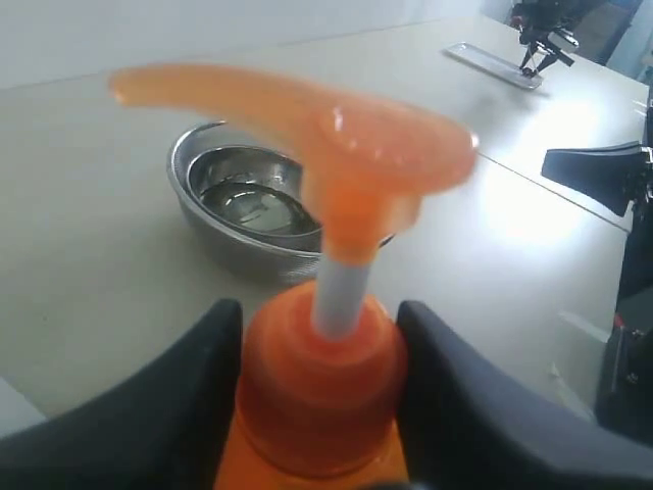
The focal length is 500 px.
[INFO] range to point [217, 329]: 10.5 centimeters
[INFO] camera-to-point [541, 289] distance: 55.4 centimeters
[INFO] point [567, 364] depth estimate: 47.1 centimeters
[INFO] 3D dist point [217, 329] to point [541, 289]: 52.2 centimeters
